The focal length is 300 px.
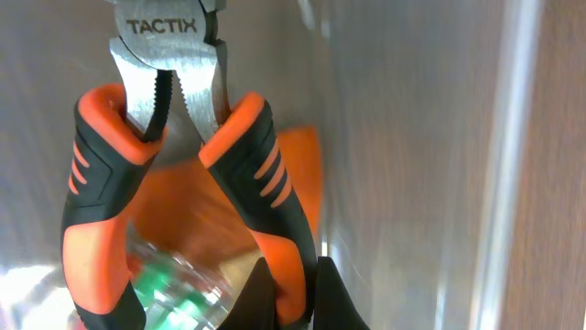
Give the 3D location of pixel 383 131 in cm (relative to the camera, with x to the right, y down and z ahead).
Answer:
(5.7, -2.0, 18.1)

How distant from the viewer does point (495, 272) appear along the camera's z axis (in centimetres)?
23.4

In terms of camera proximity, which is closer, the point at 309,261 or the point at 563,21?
the point at 309,261

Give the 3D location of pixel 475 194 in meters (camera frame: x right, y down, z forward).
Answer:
(0.134, 0.022, 0.213)

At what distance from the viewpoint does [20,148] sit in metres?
0.13

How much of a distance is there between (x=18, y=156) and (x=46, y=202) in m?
0.02

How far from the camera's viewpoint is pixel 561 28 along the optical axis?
0.21 m

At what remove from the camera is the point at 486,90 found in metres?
0.20

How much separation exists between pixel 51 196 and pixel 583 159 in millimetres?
367

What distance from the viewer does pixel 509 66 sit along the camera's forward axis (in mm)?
202

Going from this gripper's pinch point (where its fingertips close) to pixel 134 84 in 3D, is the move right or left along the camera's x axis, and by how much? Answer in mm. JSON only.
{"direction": "left", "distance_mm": 36}

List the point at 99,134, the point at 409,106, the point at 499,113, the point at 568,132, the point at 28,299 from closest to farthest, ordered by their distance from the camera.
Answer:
the point at 99,134 < the point at 28,299 < the point at 409,106 < the point at 499,113 < the point at 568,132

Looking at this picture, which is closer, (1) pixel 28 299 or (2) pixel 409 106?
(1) pixel 28 299

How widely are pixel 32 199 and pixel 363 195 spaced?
0.17 m

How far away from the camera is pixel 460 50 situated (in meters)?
0.19

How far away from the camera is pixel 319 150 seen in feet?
0.53

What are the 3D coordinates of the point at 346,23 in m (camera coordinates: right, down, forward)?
(0.031, -0.077, 0.162)

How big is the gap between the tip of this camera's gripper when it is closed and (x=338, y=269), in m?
0.10

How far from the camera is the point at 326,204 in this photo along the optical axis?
17.8 centimetres

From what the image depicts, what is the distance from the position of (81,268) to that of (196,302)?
0.268ft

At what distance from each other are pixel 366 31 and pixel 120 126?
0.14 meters

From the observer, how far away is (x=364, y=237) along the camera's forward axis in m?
0.19

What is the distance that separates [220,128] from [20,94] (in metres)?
0.12

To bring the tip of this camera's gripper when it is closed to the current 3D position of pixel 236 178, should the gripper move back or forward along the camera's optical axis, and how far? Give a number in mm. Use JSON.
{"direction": "back", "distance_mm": 25}

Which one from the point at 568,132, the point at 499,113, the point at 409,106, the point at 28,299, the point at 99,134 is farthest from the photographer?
the point at 568,132

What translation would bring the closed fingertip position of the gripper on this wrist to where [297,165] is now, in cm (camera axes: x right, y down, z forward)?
(0.4, -3.4, 6.0)

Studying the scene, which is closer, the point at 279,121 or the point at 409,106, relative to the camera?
the point at 279,121
